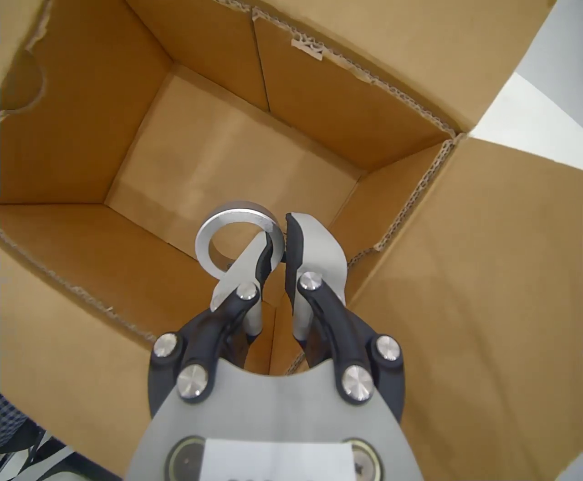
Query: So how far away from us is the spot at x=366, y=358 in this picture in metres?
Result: 0.065 metres
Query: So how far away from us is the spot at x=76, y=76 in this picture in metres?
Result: 0.181 metres
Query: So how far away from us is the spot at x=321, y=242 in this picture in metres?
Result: 0.102 metres
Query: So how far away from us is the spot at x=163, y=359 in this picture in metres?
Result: 0.066 metres
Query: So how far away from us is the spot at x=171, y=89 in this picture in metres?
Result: 0.275 metres
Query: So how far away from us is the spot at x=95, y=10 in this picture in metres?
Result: 0.162 metres
